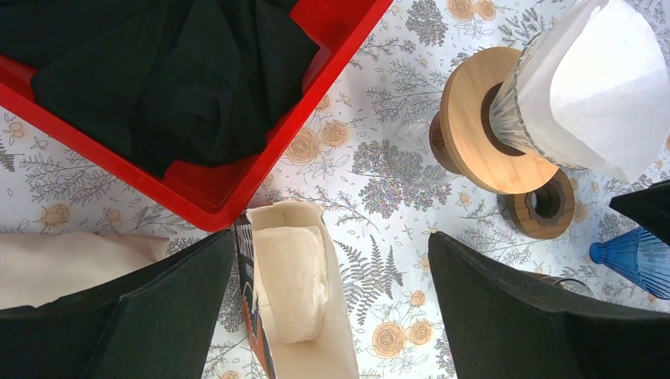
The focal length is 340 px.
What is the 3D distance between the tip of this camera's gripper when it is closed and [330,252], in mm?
94

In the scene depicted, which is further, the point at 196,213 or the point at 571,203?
the point at 571,203

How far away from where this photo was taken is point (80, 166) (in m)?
0.307

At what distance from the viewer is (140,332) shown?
0.078 m

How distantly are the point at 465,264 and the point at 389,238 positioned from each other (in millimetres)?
284

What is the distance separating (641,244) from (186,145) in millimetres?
518

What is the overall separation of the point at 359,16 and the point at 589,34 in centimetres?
23.8

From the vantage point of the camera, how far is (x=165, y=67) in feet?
0.927

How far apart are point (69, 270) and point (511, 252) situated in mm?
465

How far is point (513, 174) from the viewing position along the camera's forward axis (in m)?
0.267

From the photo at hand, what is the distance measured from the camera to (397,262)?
39.1cm

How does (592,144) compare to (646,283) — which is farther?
(646,283)

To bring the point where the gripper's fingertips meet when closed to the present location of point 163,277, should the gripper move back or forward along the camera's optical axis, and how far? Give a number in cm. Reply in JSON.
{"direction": "back", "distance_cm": 5.8}

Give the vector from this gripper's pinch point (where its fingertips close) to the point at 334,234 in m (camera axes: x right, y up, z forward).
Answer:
(0.000, -0.027, 0.222)

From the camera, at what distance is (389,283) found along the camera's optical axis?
386 mm

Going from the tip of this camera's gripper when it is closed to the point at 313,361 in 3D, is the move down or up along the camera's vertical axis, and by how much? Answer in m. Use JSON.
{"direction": "down", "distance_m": 0.118}

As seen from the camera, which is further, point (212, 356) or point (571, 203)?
point (571, 203)

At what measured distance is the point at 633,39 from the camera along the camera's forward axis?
0.642ft

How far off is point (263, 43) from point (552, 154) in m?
0.238

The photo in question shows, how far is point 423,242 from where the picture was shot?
0.402 m

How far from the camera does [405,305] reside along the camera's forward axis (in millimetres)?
390

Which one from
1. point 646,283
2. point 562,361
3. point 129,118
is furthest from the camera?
point 646,283

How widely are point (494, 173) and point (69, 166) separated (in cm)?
36.8

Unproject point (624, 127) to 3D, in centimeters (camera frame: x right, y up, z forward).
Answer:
(16.3, 3.7, 19.0)

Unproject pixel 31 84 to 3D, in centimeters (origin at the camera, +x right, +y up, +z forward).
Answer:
(-22.3, 8.0, 24.6)

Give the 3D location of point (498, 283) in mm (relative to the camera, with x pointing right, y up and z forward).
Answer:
(42, -23, 88)

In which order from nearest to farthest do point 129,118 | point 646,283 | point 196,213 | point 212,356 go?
1. point 196,213
2. point 129,118
3. point 212,356
4. point 646,283
